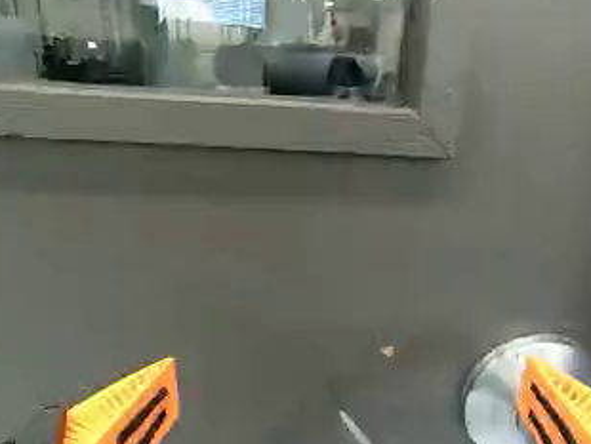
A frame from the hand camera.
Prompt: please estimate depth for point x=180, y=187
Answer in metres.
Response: Roughly 0.217 m.

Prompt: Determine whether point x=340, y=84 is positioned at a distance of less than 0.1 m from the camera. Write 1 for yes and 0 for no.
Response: 0

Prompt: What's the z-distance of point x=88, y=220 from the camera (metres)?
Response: Roughly 0.222 m.

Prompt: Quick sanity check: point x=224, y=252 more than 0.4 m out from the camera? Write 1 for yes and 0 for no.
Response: 0

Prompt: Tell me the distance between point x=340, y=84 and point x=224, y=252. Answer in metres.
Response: Roughly 0.095 m.

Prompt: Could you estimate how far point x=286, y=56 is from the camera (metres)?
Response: Roughly 0.204 m.

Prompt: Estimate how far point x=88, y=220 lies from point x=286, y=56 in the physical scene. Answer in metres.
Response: Roughly 0.117 m.

